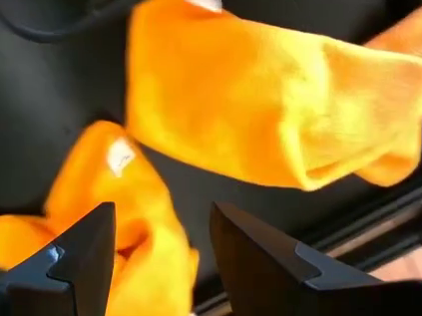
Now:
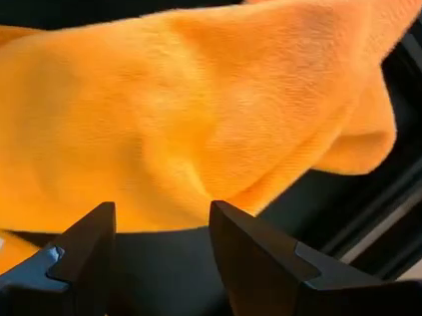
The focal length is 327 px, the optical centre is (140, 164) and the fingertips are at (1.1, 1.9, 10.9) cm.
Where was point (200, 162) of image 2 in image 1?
[302, 139]
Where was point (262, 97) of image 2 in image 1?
[357, 109]
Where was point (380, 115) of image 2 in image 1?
[414, 148]
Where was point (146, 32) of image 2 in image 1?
[305, 43]
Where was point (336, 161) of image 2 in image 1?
[373, 172]
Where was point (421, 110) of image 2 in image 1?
out of view
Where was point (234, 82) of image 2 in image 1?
[344, 94]
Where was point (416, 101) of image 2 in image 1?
out of view
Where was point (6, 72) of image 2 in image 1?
[215, 36]
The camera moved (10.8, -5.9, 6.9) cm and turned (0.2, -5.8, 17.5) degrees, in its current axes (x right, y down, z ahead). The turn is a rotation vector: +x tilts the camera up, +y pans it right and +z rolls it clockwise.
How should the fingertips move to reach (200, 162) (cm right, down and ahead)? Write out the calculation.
Same point in image 1: (302, 139)
Lens distortion: small
Corrected for the turn = (302, 139) rotated by (-0.2, 5.8, -17.5) degrees = (329, 83)
Shift in x = 329 - 200 = 129 px
Pixels from centre = 329 - 140 = 189 px
Depth = (focal length · move right - pixels from centre · move ahead) / shift = (327 · 10.8 - 189 · 6.9) / 129 = (3531.6 - 1304.1) / 129 = 2227.5 / 129 = 17.3 cm
Right of the camera = (x - centre x) · depth / focal length = (200 - 140) · 17.3 / 327 = 3.2 cm
Down from the camera = (y - centre y) · depth / focal length = (162 - 164) · 17.3 / 327 = -0.1 cm
From the fingertips = (right, down, depth) - fingertips = (3.2, -0.1, 17.3) - (1.1, 1.9, 10.9) = (2.1, -2.0, 6.4) cm
Would the fingertips close on that exact spot? no
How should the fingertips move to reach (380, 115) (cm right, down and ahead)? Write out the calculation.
Same point in image 1: (414, 148)
Lens distortion: small
Corrected for the turn = (414, 148) rotated by (-0.2, 5.8, -17.5) degrees = (455, 53)
Shift in x = 455 - 380 = 75 px
Pixels from centre = 455 - 140 = 315 px
Depth = (focal length · move right - pixels from centre · move ahead) / shift = (327 · 10.8 - 315 · 6.9) / 75 = (3531.6 - 2173.5) / 75 = 1358.1 / 75 = 18.1 cm
Right of the camera ≈ 13.5 cm
Down from the camera ≈ -2.8 cm
From the fingertips = (right, down, depth) - fingertips = (13.5, -2.8, 18.1) - (1.1, 1.9, 10.9) = (12.4, -4.7, 7.2) cm
Would the fingertips close on that exact spot? no
